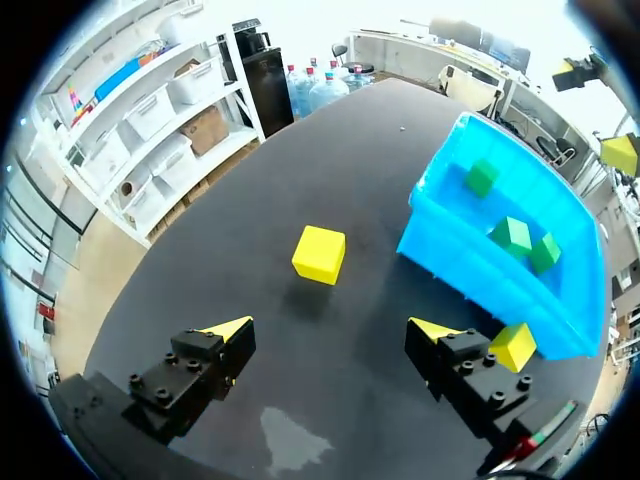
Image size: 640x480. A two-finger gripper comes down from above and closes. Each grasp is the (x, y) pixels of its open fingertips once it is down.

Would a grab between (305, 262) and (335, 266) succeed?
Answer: No

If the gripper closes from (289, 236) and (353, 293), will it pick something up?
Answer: Yes

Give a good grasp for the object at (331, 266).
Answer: [[291, 252], [354, 269]]

